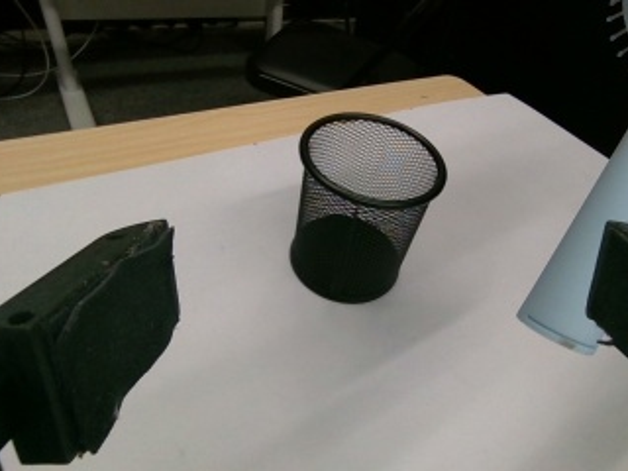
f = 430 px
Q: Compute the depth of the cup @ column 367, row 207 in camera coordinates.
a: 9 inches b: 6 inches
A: a
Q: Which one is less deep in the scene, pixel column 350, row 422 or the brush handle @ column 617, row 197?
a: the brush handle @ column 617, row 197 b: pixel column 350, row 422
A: a
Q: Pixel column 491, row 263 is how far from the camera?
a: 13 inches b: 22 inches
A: a
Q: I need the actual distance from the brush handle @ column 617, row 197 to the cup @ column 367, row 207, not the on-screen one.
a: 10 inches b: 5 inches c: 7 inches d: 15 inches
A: b
